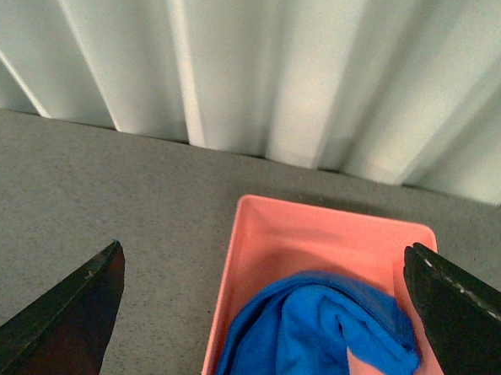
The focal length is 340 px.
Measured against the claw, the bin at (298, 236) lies right.
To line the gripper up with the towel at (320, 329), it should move 96 millimeters right and 279 millimeters down.
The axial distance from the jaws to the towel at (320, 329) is 172 millimeters.
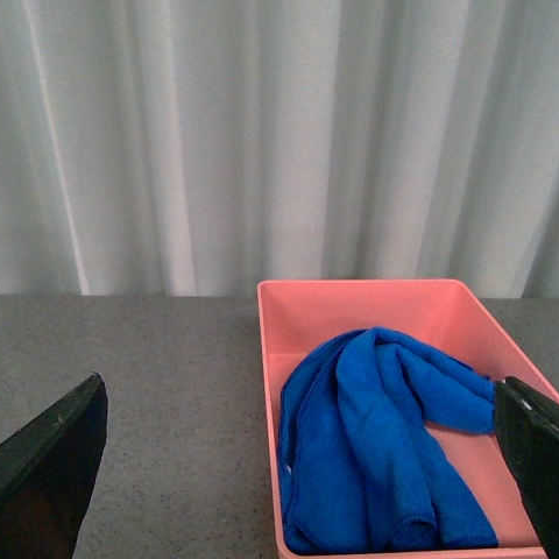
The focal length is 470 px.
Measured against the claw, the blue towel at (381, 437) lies right.
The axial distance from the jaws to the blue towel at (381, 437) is 197 millimeters.
